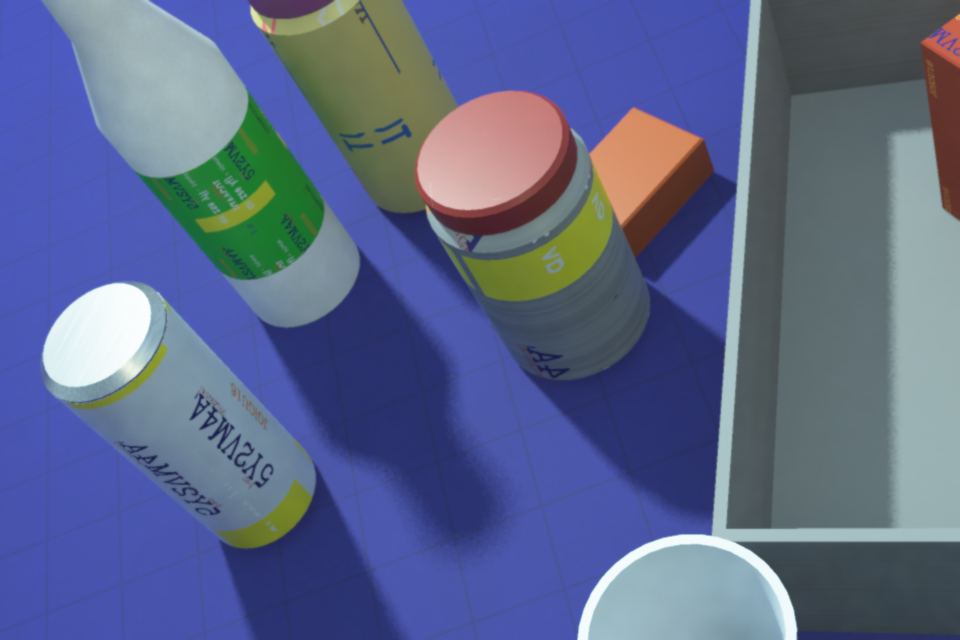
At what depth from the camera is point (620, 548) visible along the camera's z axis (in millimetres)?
518

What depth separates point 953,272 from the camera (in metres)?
0.532

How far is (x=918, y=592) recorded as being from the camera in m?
0.432

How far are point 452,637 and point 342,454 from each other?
0.352ft

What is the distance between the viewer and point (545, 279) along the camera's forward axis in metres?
0.509

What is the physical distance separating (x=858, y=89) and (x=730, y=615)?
27.0 centimetres

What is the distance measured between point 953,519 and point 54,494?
0.407 metres

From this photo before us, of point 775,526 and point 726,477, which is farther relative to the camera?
point 775,526

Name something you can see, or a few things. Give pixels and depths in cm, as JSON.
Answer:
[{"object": "can", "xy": [178, 414], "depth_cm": 50.0}, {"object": "jar", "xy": [533, 234], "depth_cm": 49.1}]

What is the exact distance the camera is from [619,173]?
595mm

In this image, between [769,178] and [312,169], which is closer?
[769,178]

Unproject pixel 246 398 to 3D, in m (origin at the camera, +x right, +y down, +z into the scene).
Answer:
(-0.094, 0.032, 0.538)

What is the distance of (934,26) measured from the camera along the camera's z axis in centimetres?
56.5

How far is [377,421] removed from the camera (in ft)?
1.953

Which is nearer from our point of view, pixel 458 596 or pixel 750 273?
pixel 750 273

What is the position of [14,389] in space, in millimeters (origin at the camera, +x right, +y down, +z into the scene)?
(-241, 36, 691)

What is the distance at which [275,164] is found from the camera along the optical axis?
23.01 inches

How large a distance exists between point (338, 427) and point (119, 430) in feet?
0.417
